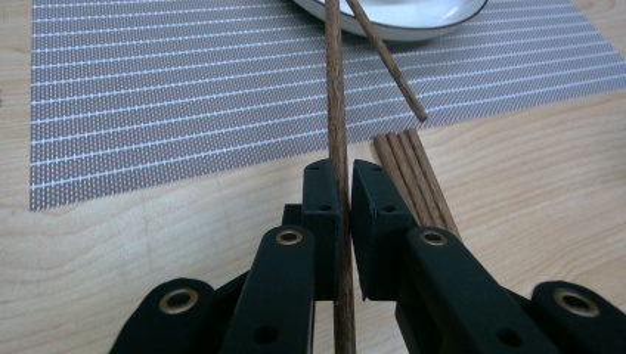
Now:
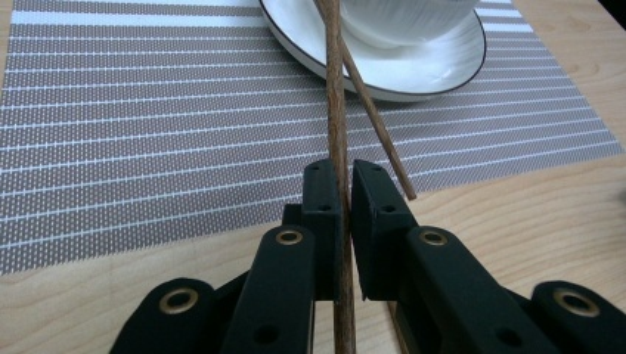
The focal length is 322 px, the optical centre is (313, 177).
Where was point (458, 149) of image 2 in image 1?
[468, 86]
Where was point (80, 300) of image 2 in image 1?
[119, 228]
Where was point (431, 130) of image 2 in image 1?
[440, 70]
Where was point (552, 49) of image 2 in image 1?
out of view
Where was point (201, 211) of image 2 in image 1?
[222, 149]
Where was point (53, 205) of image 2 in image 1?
[87, 149]
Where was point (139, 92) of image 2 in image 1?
[155, 47]
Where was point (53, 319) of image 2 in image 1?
[98, 244]
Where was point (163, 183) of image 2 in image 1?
[184, 127]
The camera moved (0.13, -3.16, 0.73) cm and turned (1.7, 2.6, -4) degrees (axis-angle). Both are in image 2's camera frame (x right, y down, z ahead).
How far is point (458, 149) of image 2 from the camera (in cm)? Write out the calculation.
Match in image 1: (468, 86)
Lens distortion: small
With the camera's turn undone = (468, 86) rotated by (-1.7, -2.6, 4) degrees = (455, 108)
Shift in y = 108 - 149 = -41 px
Pixels from centre = 108 - 177 = -69 px
Depth = (focal length × move down - pixels from centre × move ahead) / shift = (322 × (-3.16) - (-69) × 0.73) / (-41) = (-1017.52 - (-50.37)) / (-41) = -967.15 / (-41) = 23.6 cm
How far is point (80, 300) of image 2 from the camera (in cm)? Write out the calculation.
Match in image 1: (119, 228)
Lens distortion: small
With the camera's turn undone = (119, 228) rotated by (-1.7, -2.6, 4) degrees = (94, 225)
Shift in y = 225 - 300 = -75 px
Pixels from centre = 225 - 177 = 48 px
Depth = (focal length × move down - pixels from centre × move ahead) / shift = (322 × (-3.16) - 48 × 0.73) / (-75) = (-1017.52 - 35.04) / (-75) = -1052.56 / (-75) = 14.0 cm
